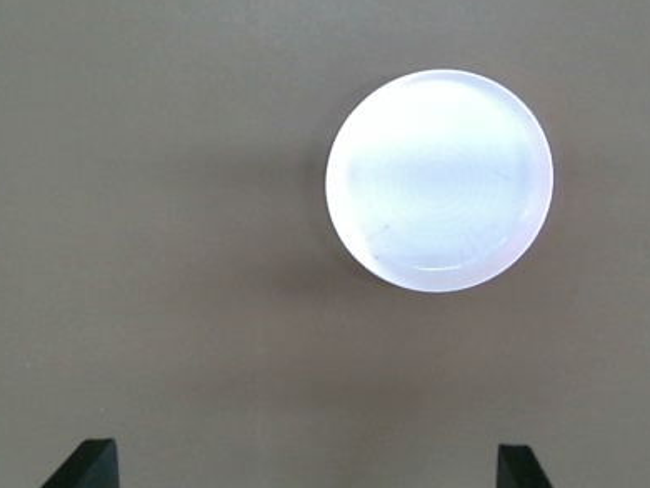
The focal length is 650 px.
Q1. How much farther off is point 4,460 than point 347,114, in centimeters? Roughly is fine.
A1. approximately 11 cm

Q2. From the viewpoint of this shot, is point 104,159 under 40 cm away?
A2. no

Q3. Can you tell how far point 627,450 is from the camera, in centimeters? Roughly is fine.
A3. approximately 60 cm

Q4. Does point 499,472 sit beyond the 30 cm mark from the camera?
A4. no

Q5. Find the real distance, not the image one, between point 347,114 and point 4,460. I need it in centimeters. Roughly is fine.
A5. approximately 47 cm

